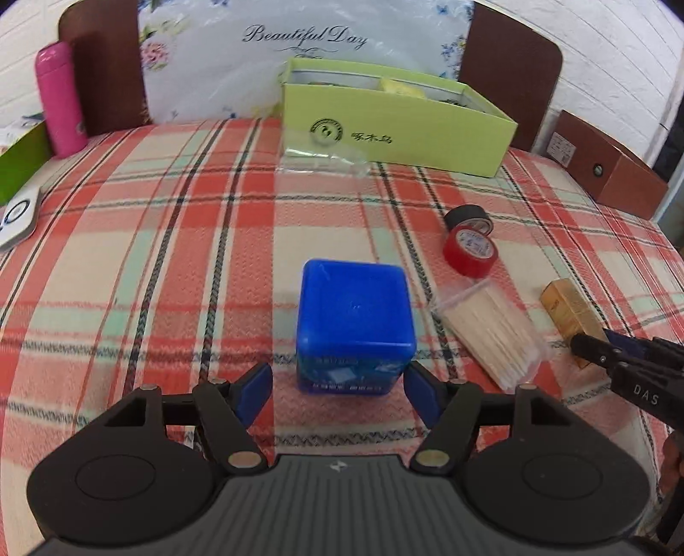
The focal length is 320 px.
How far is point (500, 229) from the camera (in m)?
0.306
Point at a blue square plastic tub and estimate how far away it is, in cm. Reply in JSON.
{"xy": [355, 323], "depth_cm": 13.8}
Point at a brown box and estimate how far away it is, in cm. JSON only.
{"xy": [566, 306], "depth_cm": 21.6}
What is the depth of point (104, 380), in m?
0.152
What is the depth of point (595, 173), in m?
0.396
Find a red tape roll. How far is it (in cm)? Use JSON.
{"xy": [469, 252], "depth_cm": 24.1}
